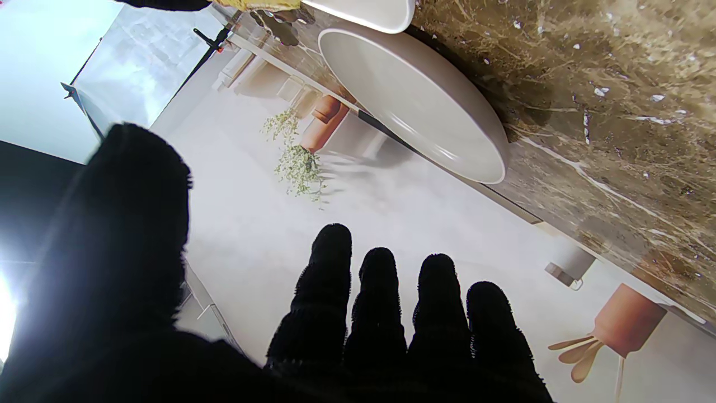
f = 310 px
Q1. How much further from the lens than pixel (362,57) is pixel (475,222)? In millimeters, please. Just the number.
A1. 302

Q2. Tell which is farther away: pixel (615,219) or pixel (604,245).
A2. pixel (604,245)

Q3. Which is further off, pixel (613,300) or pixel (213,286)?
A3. pixel (213,286)

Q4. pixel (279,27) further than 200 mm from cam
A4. yes

